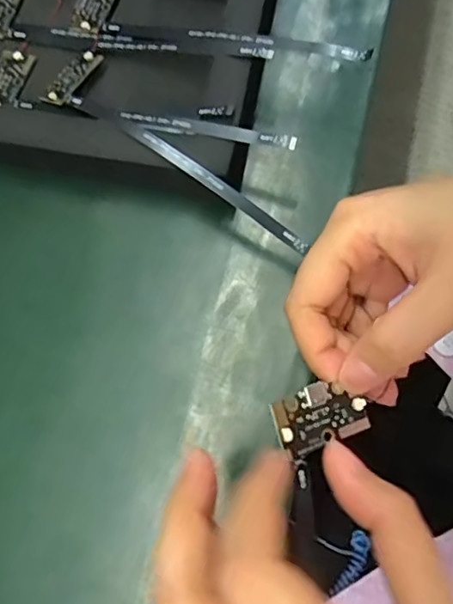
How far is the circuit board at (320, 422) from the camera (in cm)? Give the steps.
Endpoints: (280, 442), (365, 400)
Actual size ≈ 3.5 cm
Apparent size = √((365 − 280)² + (442 − 400)²) = 95 px
Focal length ≈ 570 px
Depth = focal length × actual size ÷ apparent size = 570 × 3.5 ÷ 95 = 21.0 cm
